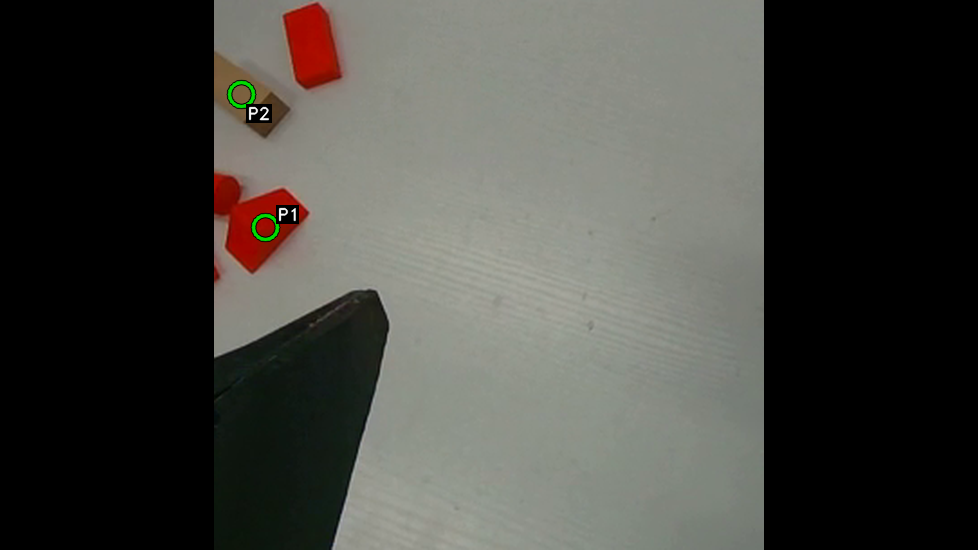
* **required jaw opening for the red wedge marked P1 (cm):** 3.2
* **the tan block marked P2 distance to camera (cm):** 41.4
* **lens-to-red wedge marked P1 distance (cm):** 39.4
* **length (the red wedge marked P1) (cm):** 4.8
